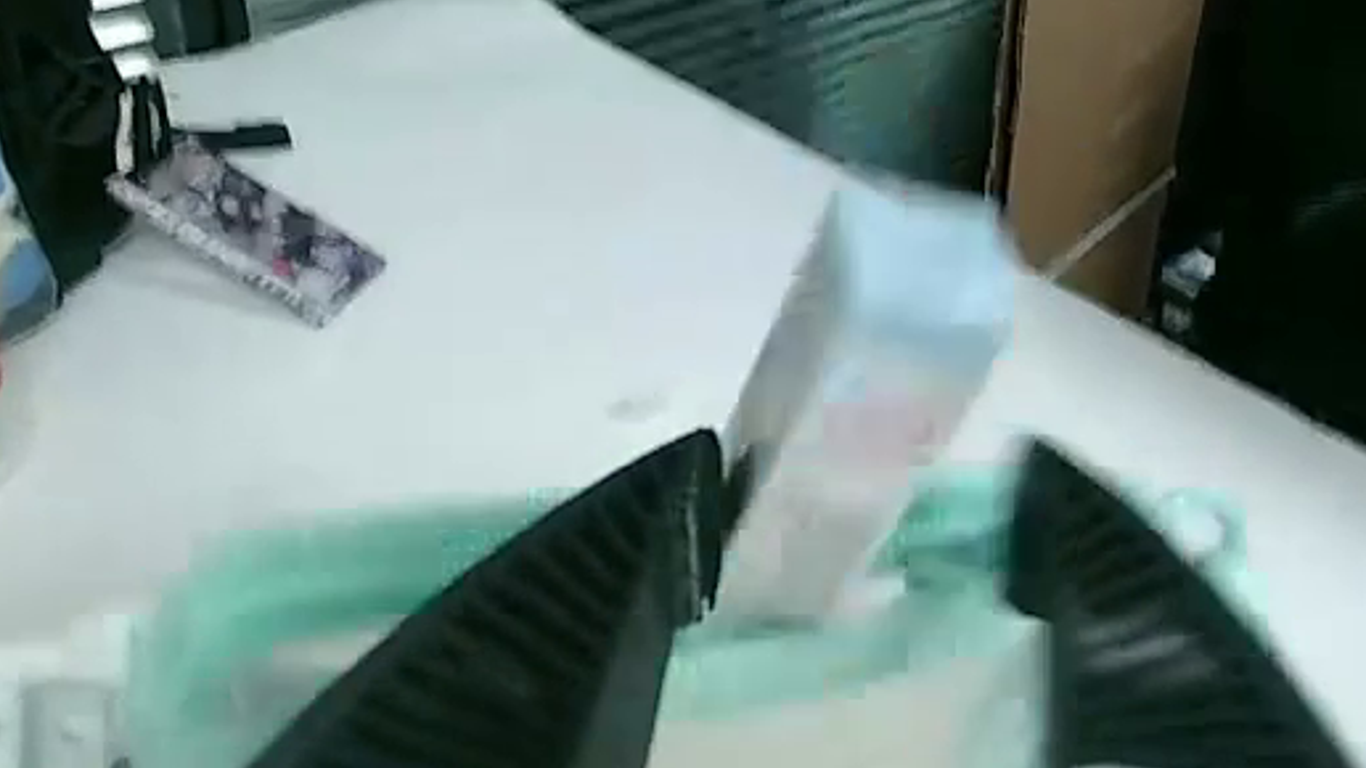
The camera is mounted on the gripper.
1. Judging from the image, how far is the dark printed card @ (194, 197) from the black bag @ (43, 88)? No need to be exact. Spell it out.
Three inches
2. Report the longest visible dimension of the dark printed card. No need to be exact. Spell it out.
Four inches
